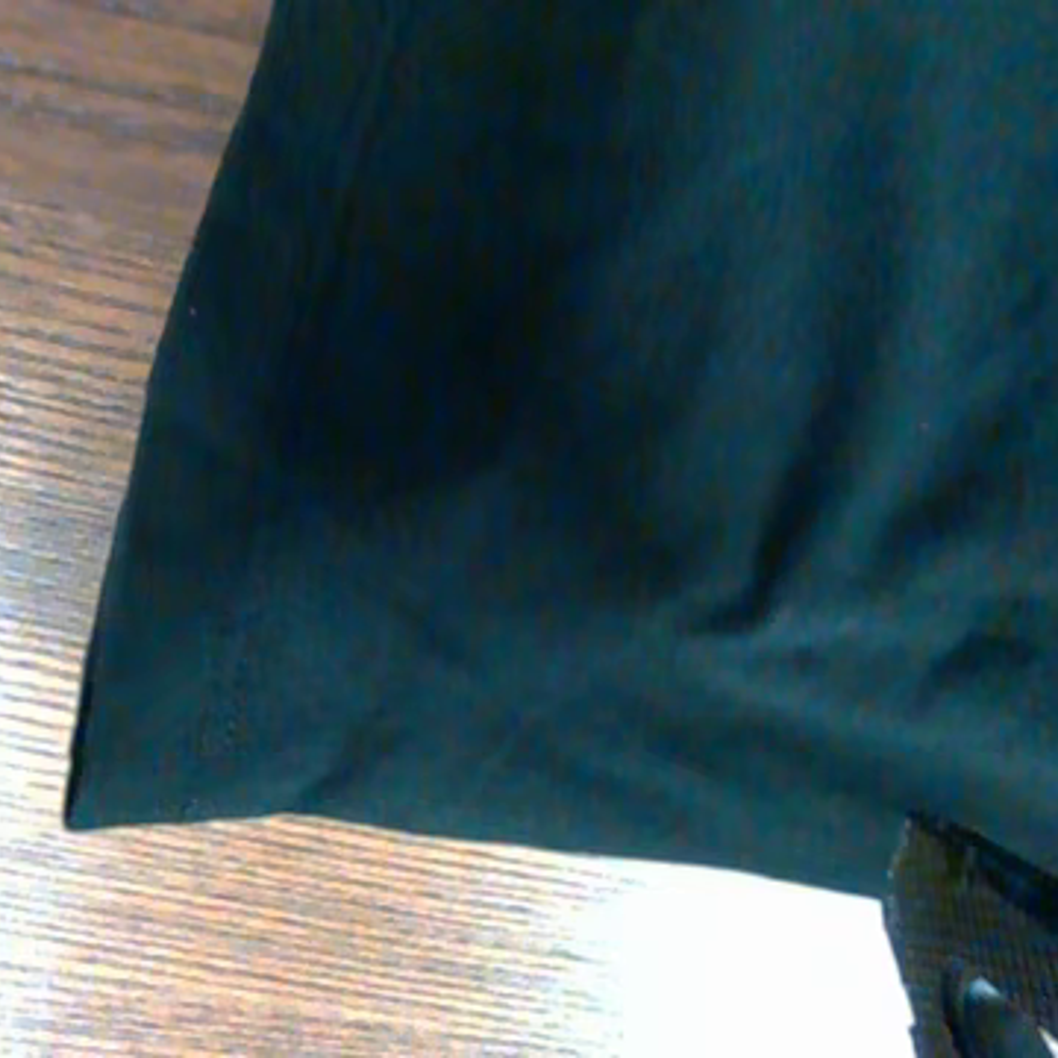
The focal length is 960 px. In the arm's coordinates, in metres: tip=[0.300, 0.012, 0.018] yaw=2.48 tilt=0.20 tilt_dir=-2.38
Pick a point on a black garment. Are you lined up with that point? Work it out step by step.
Black garment: pixel (750, 486)
Going straight down, the gripper lands at: (423, 750)
Gap right in the picture ~ 0.038 m
Gap up in the picture ~ 0.034 m
Picture right, in the arm's axes = (cos(yaw), sin(yaw)) = (cos(2.48), sin(2.48)) = (-0.789, 0.614)
Picture up, in the arm's axes = (-sin(yaw), cos(yaw)) = (-0.614, -0.789)
Move = gap right * picture right + gap up * picture up = 0.038 * (-0.789, 0.614) + 0.034 * (-0.614, -0.789) = (-0.051, -0.003) m
Goal = tip + move = (0.300, 0.012) + (-0.051, -0.003) = (0.249, 0.009) m
Length of the move = sqrt((-0.051)**2 + (-0.003)**2) = 0.051 m
Lined up (within 0.02 m)? 0.051 >= 0.02, so no
